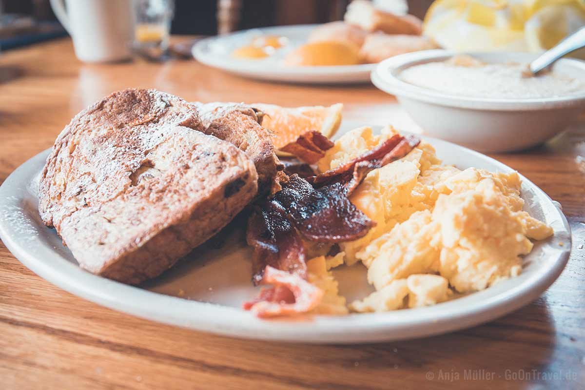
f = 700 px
Q: distance from the toasted bread crust located at <141, 184> to the orange slice located at <299, 122>?
[A] 26cm
[B] 10cm
[C] 16cm
A: C
Q: how far between the point at <316, 275> and the bacon strip located at <366, 163>
[A] 36cm
[B] 12cm
[C] 20cm
[D] 7cm
A: D
Q: does the orange slice located at <299, 122> exceed 86cm in distance from the camera
[A] Yes
[B] No
A: B
Q: What's the z-distance of the bacon strip located at <366, 163> from the camera?
[A] 35cm
[B] 21cm
A: A
Q: How far is the point at <54, 174> to the scrambled egg located at <431, 226>?
[A] 13cm
[B] 20cm
A: B
Q: Estimate depth: the toasted bread crust located at <141, 184>.
[A] 34cm
[B] 51cm
[C] 14cm
[D] 22cm
A: A
